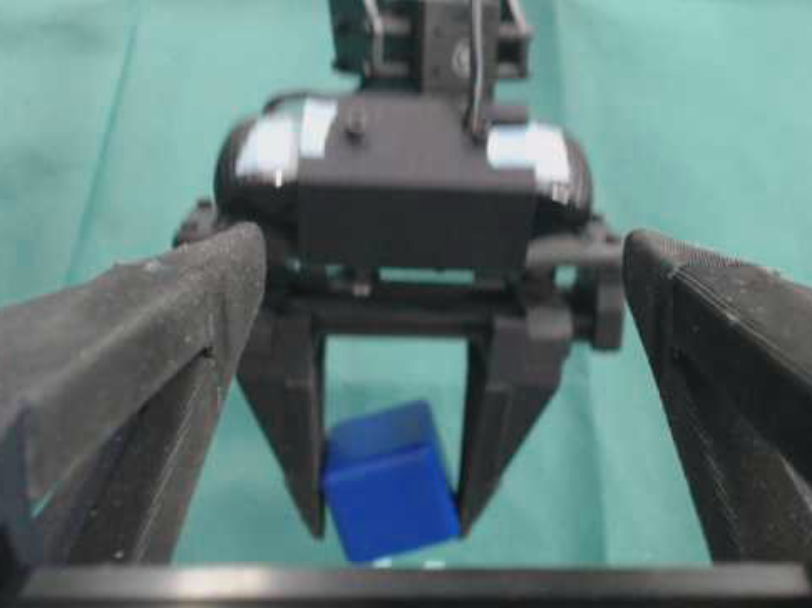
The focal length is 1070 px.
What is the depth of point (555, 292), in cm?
27.2
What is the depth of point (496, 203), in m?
0.239
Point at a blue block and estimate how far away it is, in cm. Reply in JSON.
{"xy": [387, 489], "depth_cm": 28.1}
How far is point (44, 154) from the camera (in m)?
0.527
